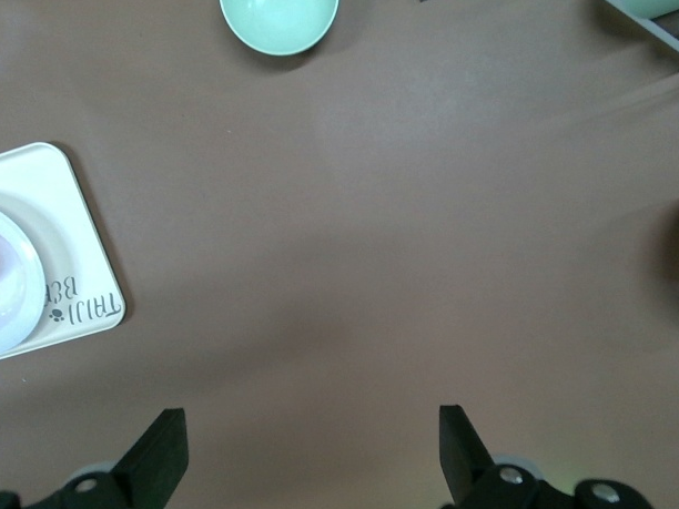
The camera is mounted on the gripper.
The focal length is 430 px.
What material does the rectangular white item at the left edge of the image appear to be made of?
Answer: It appears to be made of smooth ceramic or plastic.
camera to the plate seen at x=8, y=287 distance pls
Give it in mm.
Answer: Approximately 609 mm
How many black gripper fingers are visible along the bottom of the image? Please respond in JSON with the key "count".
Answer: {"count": 2}
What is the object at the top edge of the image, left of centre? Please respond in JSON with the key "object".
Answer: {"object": "bowl"}
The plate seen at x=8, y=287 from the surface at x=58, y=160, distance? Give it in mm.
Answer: Approximately 201 mm
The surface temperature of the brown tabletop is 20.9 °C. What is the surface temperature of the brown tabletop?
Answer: The surface temperature of the brown tabletop is 20.9 °C.
